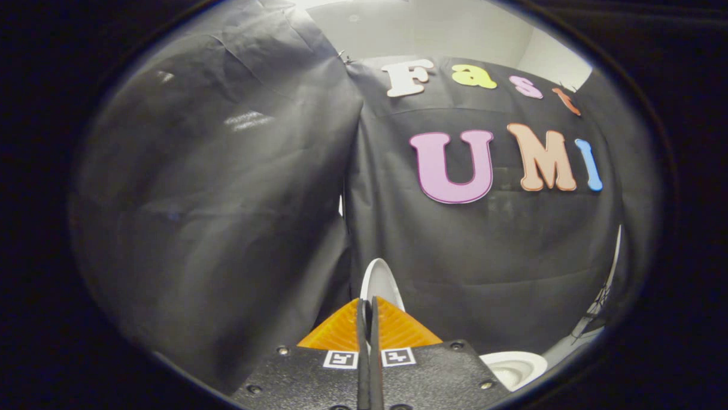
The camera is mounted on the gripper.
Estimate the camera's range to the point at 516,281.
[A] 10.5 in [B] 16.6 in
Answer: B
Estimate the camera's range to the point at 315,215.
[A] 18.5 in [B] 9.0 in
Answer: A
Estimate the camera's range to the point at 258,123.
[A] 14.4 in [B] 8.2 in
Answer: A
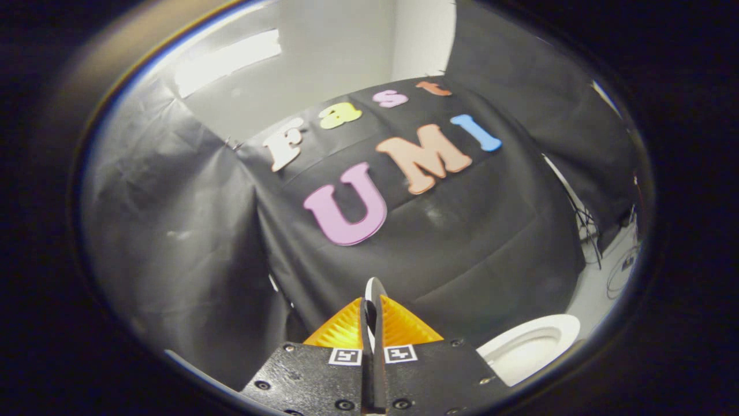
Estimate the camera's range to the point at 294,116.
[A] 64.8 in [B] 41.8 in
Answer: B
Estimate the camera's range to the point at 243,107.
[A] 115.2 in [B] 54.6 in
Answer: B
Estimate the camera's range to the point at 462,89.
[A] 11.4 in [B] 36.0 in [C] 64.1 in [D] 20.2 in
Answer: B
